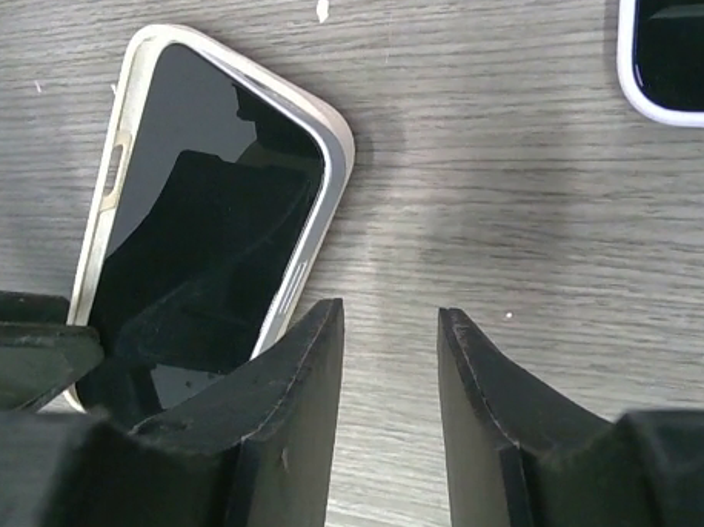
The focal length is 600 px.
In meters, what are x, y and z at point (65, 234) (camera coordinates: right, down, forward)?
(-0.105, -0.011, 0.229)

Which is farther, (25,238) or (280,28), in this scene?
(25,238)

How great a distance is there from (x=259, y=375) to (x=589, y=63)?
10.1 centimetres

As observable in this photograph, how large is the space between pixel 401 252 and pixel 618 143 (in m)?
0.06

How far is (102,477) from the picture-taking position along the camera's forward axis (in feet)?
0.12

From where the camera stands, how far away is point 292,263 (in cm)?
17.1

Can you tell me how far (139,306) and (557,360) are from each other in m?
0.13

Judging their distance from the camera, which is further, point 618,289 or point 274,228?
point 274,228

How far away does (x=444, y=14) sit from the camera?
5.74 inches

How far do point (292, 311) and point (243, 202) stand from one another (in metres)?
0.04

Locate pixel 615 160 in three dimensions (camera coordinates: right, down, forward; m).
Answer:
(0.063, -0.025, 0.138)

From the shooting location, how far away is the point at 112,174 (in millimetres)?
197

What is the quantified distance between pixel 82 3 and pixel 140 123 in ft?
0.15

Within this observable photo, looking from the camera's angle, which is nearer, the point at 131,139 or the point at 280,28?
the point at 280,28

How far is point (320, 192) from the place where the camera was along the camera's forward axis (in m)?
0.16

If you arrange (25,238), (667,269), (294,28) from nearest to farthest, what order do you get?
1. (667,269)
2. (294,28)
3. (25,238)

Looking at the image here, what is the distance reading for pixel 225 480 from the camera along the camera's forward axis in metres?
0.05

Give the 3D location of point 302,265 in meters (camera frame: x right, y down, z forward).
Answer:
(-0.014, 0.000, 0.172)

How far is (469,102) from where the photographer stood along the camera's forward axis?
149 mm

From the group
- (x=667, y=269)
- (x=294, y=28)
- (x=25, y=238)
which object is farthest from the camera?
(x=25, y=238)

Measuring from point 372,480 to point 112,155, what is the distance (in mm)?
134

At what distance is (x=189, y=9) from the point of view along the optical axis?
0.584 ft

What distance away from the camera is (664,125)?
13.1 centimetres
